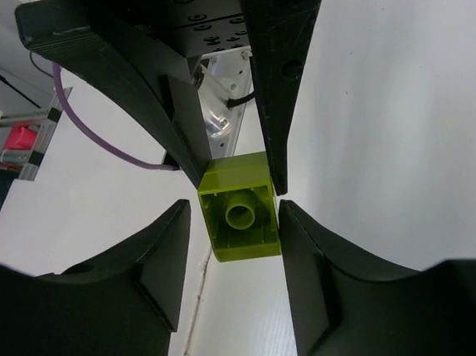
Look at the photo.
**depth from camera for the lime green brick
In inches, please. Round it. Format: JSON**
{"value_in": 6}

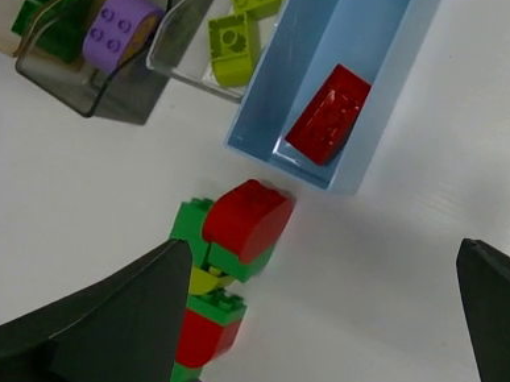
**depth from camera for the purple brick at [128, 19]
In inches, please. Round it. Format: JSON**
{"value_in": 14}

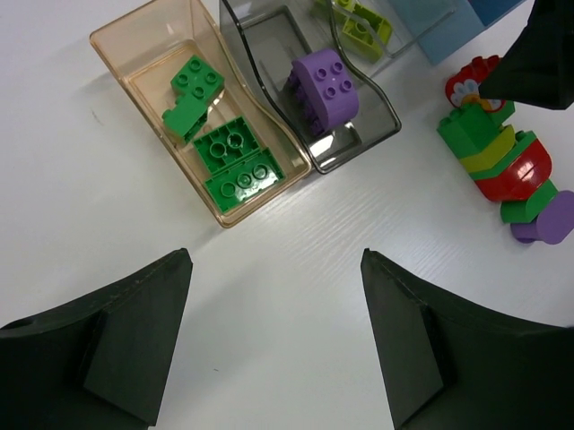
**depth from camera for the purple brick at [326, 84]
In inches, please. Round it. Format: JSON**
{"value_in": 11}

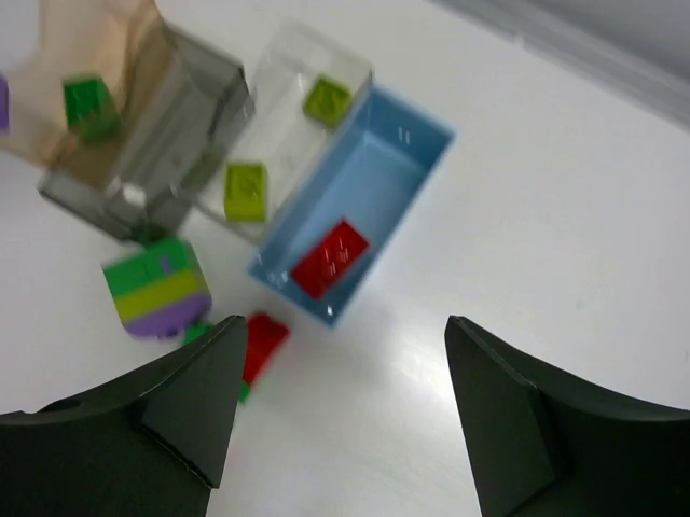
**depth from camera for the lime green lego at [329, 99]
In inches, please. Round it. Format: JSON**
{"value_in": 14}

